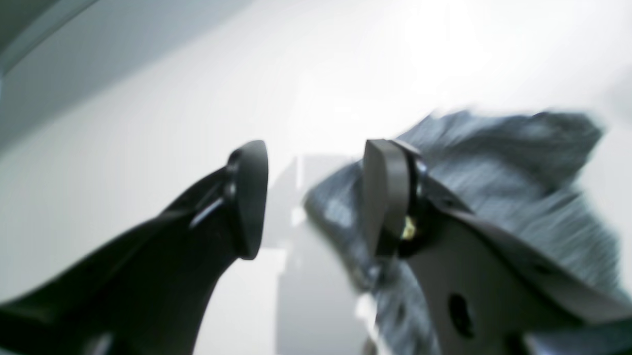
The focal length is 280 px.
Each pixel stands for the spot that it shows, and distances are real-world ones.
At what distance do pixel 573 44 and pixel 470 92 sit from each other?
0.084 metres

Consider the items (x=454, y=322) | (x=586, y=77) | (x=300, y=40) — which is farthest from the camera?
(x=300, y=40)

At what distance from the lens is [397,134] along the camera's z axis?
24.2 centimetres

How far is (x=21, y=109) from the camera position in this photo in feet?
1.262

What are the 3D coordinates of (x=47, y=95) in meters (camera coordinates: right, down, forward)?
(-0.358, -0.109, 0.377)

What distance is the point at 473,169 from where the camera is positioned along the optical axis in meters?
0.223

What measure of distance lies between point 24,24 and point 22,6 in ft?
0.105

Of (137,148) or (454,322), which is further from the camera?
(137,148)

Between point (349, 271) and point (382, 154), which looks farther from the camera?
point (349, 271)

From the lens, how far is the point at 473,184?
0.722ft

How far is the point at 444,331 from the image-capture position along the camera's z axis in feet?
0.246

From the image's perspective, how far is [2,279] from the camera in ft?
1.108

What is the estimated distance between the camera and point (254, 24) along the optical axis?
310 millimetres

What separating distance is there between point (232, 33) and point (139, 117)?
0.146 meters

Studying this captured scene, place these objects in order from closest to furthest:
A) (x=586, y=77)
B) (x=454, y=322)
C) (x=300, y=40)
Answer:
(x=454, y=322) < (x=586, y=77) < (x=300, y=40)

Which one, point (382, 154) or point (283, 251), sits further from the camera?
point (283, 251)

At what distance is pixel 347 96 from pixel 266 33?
0.122 metres

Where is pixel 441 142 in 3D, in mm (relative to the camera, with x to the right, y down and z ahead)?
(104, -29, 229)

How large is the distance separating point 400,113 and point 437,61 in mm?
55

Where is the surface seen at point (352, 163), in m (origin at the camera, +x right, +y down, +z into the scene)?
(0.033, -0.013, 0.249)

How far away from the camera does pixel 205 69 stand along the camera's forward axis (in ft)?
1.046

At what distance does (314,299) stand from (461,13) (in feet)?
0.926

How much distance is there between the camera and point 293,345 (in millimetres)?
237
